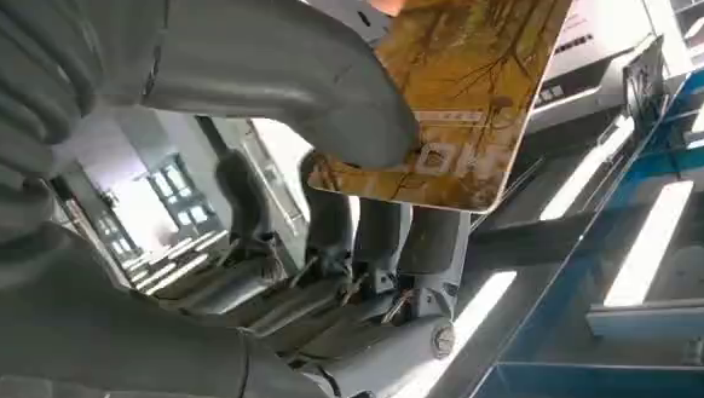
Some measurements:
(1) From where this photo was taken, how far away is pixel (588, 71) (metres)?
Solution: 5.749 m
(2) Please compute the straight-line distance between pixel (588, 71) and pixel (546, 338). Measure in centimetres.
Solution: 417.3 cm
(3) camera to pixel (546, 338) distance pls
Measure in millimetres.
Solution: 2620 mm
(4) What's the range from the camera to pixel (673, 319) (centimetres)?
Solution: 218.7 cm
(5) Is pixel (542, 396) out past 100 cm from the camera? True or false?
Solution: true
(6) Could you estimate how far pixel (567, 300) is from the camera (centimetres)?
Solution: 279.8 cm
